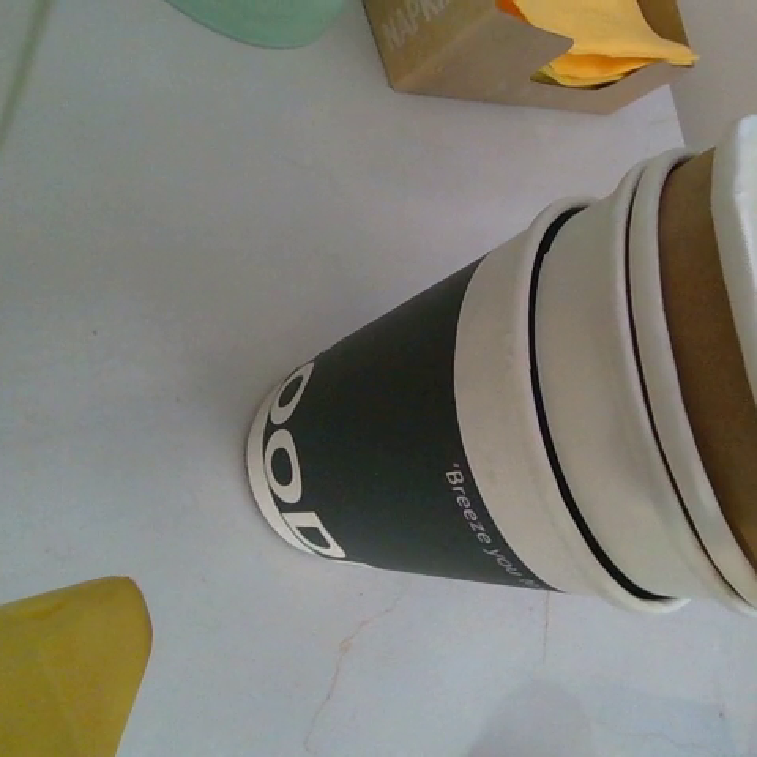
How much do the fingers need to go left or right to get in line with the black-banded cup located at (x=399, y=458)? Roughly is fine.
1 cm to the left.
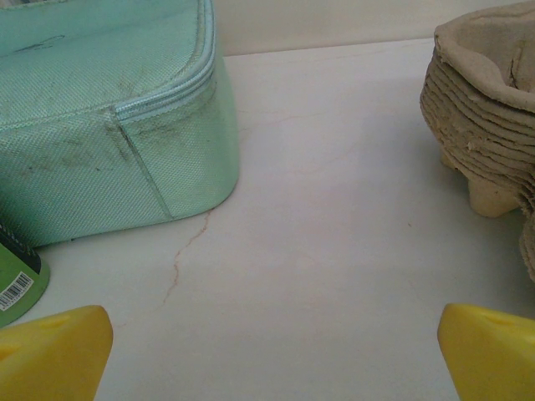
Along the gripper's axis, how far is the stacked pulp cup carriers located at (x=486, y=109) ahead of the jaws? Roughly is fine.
8 cm.
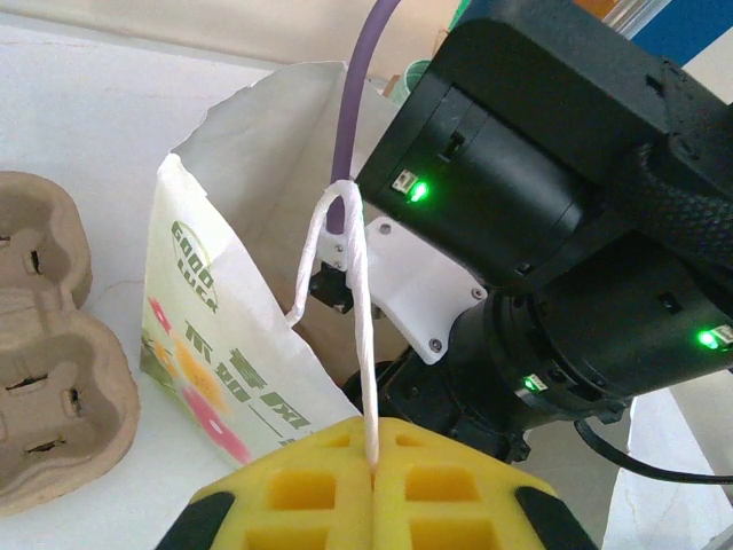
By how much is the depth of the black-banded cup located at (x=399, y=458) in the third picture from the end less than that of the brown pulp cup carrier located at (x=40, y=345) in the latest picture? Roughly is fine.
16 cm.
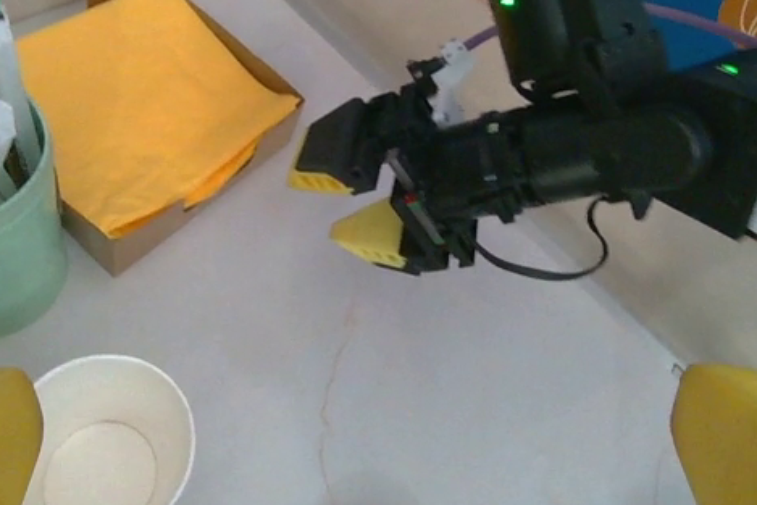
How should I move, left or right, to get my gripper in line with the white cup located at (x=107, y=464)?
Left.
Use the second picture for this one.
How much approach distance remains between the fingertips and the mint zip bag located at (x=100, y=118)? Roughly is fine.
9 cm.
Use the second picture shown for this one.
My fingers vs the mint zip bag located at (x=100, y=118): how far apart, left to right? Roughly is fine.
8 cm to the left.
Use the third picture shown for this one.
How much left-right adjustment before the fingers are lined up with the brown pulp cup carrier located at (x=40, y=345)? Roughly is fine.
21 cm to the left.
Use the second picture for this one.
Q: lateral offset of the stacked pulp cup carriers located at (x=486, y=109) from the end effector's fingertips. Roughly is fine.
9 cm to the right.
